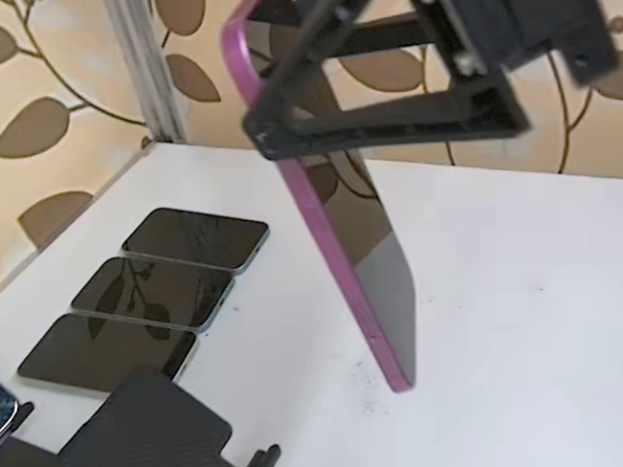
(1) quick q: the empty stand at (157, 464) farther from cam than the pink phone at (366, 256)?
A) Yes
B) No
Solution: A
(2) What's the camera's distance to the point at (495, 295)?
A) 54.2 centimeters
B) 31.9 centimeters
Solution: A
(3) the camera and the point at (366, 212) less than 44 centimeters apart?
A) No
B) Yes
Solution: B
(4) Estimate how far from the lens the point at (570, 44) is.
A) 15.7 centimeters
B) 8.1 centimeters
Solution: A
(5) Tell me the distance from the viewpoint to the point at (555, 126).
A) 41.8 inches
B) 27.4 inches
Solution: B
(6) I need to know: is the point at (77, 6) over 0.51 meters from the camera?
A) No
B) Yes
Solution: B
